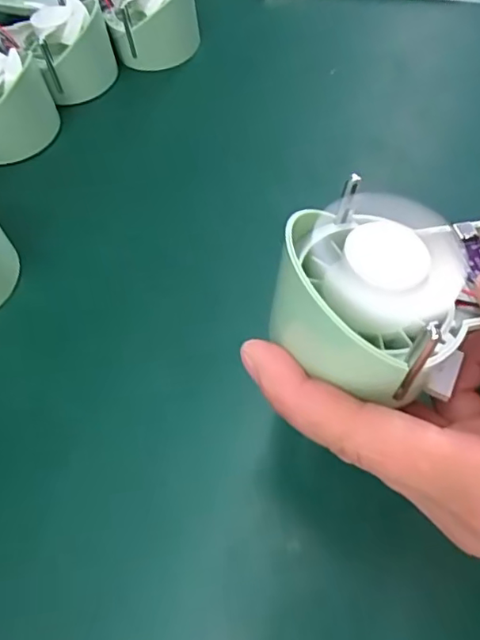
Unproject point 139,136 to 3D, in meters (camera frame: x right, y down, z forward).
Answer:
(-0.066, -0.120, 0.369)

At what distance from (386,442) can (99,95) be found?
319 millimetres

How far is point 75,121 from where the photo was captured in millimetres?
371

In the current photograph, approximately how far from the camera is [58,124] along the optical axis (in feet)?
1.222

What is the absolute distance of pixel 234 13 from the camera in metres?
0.433

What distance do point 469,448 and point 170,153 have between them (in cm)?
27.2

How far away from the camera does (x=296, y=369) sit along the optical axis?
183 mm

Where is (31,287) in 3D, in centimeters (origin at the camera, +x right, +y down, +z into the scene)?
(-10.8, -1.8, 30.1)

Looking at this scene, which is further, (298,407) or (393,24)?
(393,24)

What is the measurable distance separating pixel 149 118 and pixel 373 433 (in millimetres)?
287

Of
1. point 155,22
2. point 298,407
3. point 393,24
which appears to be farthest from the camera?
point 393,24

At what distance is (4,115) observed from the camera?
33.4 cm

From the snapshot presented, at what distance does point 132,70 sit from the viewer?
401mm

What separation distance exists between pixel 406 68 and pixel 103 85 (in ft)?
0.706

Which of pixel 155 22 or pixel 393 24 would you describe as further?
pixel 393 24

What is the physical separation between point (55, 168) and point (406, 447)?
27.4cm

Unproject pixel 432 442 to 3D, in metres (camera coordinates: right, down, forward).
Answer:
(0.053, 0.033, 0.161)

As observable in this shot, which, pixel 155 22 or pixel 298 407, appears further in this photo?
pixel 155 22

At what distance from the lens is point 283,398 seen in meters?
0.180

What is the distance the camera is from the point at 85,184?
1.129 feet

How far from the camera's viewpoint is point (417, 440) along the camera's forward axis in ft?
0.533

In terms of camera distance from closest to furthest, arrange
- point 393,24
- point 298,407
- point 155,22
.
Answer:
point 298,407
point 155,22
point 393,24

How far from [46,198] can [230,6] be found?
233 mm
